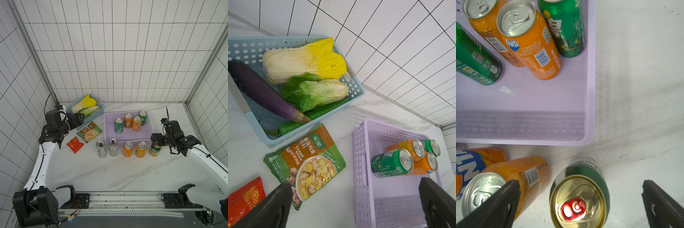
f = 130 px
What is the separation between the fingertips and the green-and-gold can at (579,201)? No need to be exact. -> 4 cm
